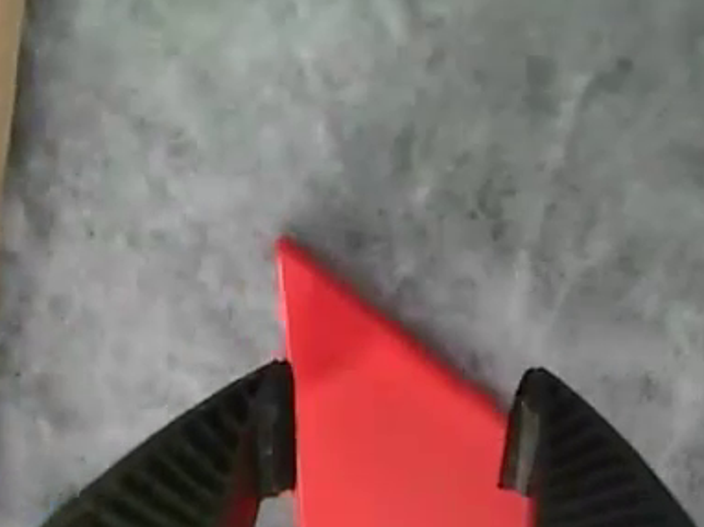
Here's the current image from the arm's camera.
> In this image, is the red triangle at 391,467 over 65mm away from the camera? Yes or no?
yes
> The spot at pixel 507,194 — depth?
~132mm
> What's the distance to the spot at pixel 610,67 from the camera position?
~123mm
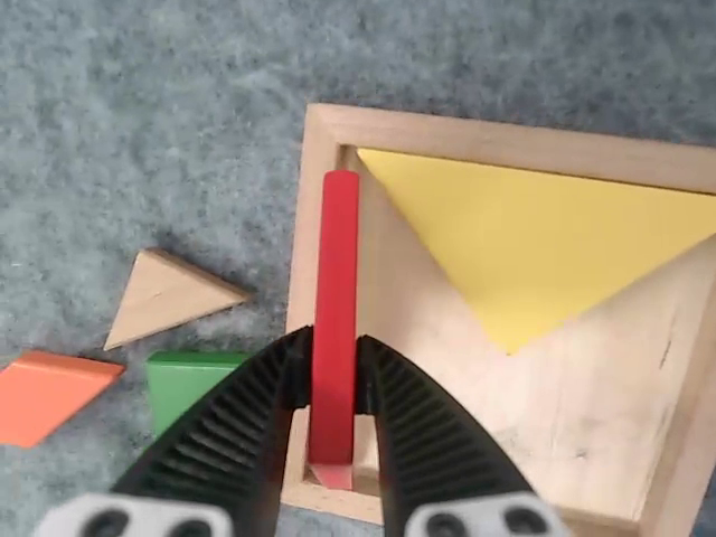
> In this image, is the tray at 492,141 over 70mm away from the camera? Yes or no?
yes
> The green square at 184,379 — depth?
~160mm
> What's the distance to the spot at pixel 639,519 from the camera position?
~152mm
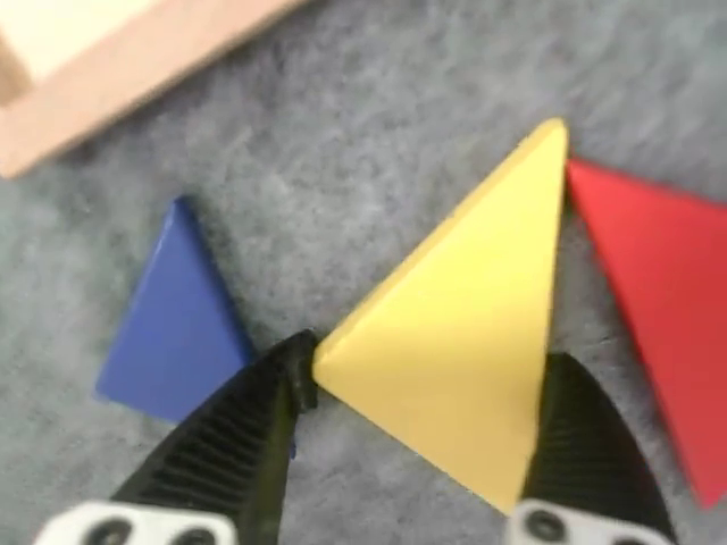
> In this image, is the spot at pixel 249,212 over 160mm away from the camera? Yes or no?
no
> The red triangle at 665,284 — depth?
~105mm
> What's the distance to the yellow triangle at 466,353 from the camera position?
~113mm
